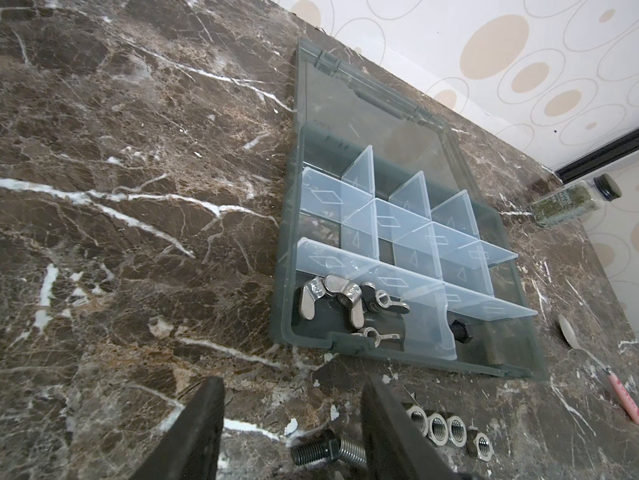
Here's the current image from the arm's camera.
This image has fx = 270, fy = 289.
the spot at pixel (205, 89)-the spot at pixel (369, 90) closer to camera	the spot at pixel (205, 89)
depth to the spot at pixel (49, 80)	20.3 centimetres
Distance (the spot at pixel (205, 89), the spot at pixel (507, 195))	55.2 centimetres
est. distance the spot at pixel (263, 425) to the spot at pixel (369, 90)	44.5 centimetres
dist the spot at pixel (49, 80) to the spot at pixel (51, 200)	10.9 centimetres
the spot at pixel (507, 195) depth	54.9 centimetres
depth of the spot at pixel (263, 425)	19.3 centimetres
